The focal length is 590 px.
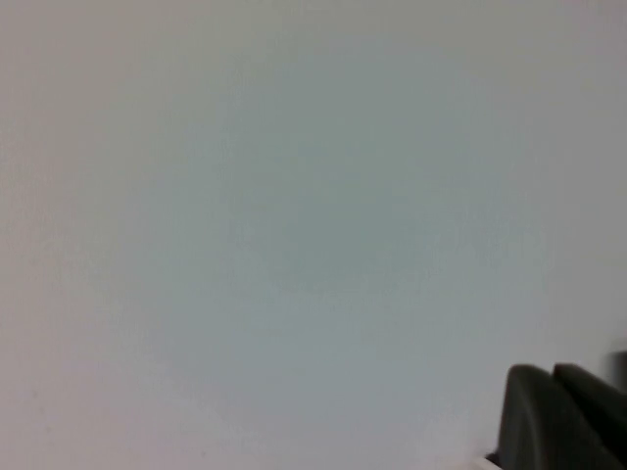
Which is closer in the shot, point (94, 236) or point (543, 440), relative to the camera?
point (543, 440)

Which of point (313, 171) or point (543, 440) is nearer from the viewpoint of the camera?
point (543, 440)

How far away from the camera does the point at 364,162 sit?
410 millimetres

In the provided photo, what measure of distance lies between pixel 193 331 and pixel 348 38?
22.0 centimetres

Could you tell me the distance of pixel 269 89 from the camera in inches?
15.02

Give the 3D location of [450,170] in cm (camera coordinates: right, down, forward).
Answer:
(10.5, -5.2, 43.2)

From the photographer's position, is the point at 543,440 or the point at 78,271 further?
the point at 78,271

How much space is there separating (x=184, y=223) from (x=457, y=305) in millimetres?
217

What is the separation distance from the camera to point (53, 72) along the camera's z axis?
0.346 metres

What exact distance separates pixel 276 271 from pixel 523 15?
254 mm

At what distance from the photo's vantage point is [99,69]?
35.1 cm

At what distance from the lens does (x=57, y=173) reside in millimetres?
356

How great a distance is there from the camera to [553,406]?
0.307 feet

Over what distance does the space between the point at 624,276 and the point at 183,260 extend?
1.189 ft

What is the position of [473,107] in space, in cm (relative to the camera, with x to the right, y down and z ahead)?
(12.1, -9.7, 42.8)

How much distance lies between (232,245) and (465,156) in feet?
0.597

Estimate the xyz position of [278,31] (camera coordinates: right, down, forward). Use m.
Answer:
(-0.017, -0.133, 0.377)

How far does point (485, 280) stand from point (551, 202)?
8.0 centimetres

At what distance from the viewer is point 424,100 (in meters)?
0.415

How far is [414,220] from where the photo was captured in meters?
0.431

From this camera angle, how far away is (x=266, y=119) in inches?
15.14
